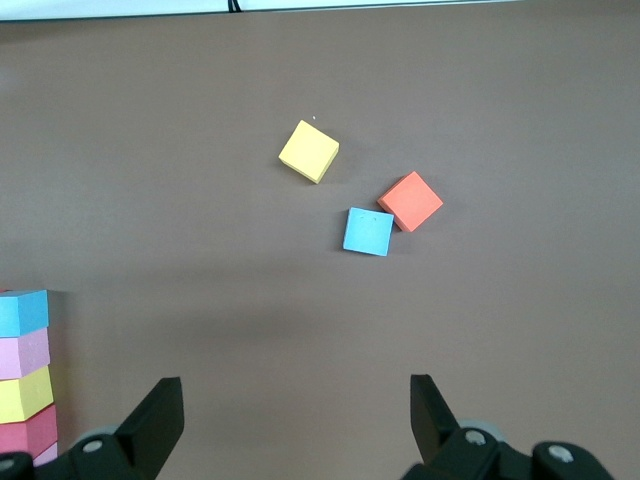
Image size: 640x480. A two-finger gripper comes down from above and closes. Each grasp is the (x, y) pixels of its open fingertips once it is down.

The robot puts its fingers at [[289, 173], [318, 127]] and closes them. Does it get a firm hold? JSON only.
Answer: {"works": true}

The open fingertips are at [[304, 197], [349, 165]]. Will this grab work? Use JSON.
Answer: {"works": false, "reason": "slips"}

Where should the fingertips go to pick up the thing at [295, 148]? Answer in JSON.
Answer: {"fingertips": [[285, 139], [334, 169]]}

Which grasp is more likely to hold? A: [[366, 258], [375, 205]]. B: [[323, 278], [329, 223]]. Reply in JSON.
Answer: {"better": "A", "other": "misses"}

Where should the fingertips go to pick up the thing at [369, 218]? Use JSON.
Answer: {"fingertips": [[338, 226], [394, 236]]}

